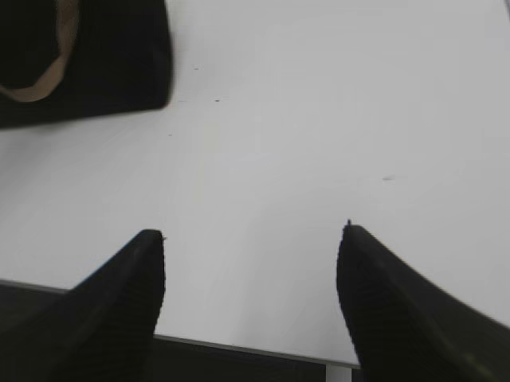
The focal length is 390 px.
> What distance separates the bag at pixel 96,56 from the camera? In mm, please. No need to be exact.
416
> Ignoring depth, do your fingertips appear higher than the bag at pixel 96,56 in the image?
no
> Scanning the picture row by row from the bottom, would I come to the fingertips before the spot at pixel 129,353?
no
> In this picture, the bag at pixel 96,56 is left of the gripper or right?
left
